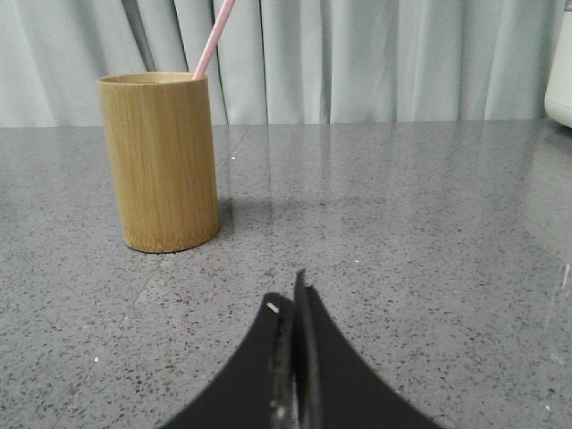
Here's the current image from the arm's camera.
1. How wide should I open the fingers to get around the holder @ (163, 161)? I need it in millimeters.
76 millimeters
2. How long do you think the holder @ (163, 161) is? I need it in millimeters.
151 millimeters
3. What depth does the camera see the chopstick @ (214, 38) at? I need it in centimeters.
33.0 centimeters
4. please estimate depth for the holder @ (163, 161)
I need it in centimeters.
32.1 centimeters
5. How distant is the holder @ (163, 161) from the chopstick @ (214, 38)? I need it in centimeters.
10.0 centimeters
